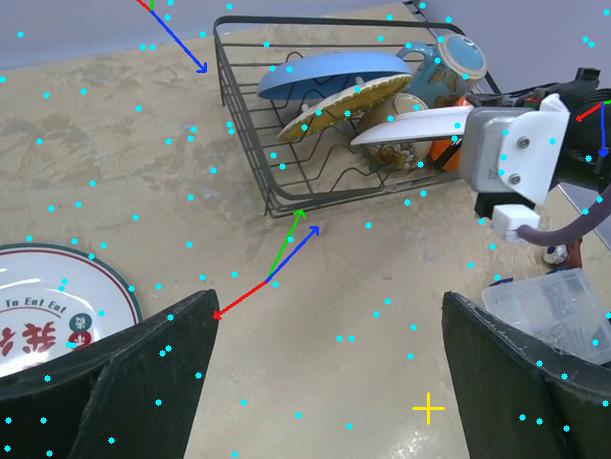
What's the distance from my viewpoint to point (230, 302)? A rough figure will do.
0.47 meters
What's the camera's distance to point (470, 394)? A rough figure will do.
0.11 meters
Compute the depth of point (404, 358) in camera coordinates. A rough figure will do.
0.49 meters
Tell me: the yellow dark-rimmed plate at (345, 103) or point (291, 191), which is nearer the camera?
the yellow dark-rimmed plate at (345, 103)
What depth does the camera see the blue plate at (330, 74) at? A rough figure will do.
0.44 meters
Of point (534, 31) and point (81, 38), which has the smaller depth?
point (81, 38)
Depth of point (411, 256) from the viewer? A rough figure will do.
0.56 meters
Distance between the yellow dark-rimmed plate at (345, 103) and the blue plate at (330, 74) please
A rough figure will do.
0.04 meters
